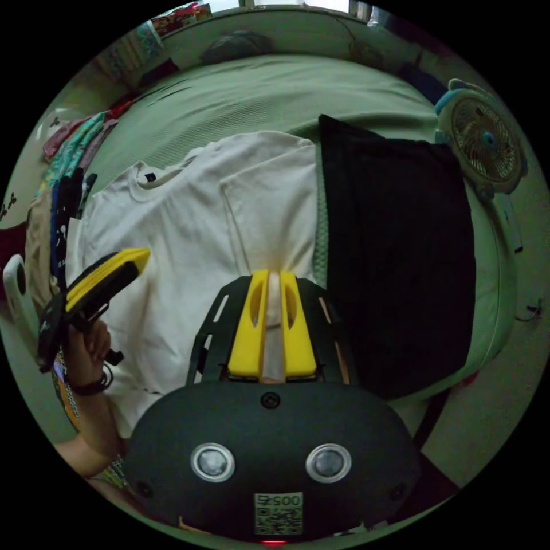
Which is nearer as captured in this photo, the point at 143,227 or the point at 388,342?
the point at 388,342

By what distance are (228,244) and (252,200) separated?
0.219ft

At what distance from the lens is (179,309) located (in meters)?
0.19

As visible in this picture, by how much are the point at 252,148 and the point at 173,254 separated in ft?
0.63

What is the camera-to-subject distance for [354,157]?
0.17 meters

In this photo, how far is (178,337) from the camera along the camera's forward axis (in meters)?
0.18

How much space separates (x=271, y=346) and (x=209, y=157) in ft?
0.95

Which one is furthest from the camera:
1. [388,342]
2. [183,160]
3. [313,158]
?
[183,160]

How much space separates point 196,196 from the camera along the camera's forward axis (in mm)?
199

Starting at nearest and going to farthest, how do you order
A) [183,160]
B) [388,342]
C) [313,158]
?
[388,342] < [313,158] < [183,160]

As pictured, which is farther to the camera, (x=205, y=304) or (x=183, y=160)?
(x=183, y=160)

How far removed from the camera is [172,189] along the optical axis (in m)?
0.20

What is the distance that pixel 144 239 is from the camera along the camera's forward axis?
20.5 centimetres

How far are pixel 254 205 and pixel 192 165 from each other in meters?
0.14

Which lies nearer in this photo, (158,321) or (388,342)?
(388,342)

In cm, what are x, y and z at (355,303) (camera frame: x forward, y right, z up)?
(16.9, 8.8, -2.7)

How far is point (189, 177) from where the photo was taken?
19.6cm

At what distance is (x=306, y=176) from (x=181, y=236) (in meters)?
0.19

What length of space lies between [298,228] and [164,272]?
0.654 feet

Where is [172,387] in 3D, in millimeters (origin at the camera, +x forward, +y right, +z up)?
(180, -161, -164)

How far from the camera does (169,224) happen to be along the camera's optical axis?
0.665 feet

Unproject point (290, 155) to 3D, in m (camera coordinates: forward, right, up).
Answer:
(0.187, 0.018, 0.174)

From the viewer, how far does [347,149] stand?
17.5cm
